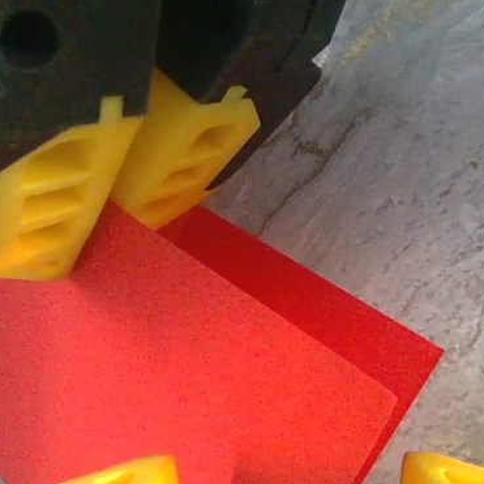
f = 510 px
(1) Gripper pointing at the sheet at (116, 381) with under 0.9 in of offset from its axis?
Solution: No.
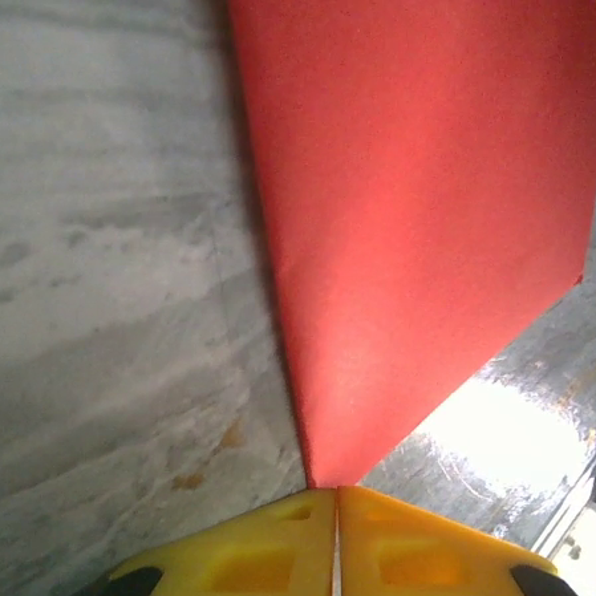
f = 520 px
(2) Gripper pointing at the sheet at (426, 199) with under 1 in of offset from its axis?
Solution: No.
